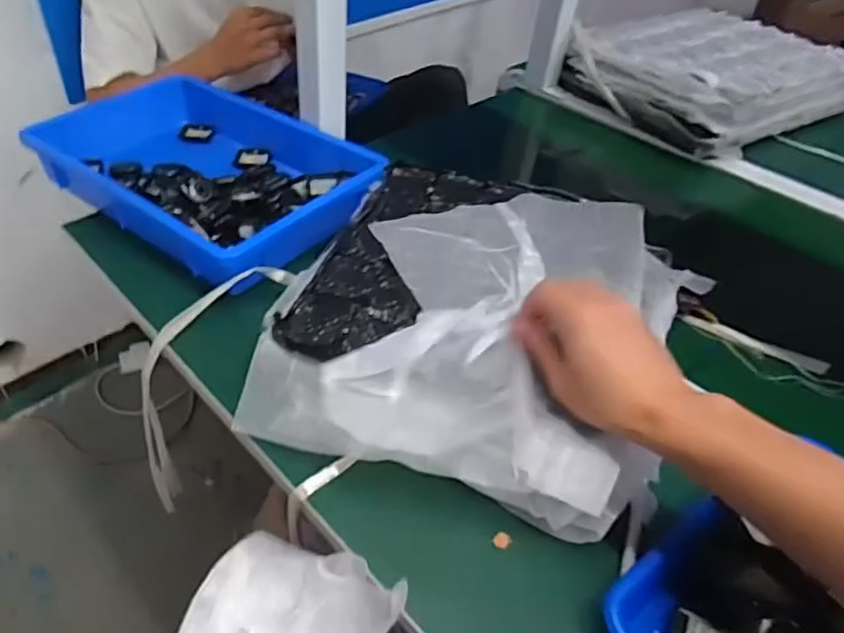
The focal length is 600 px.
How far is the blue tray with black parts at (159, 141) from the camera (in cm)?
69.8
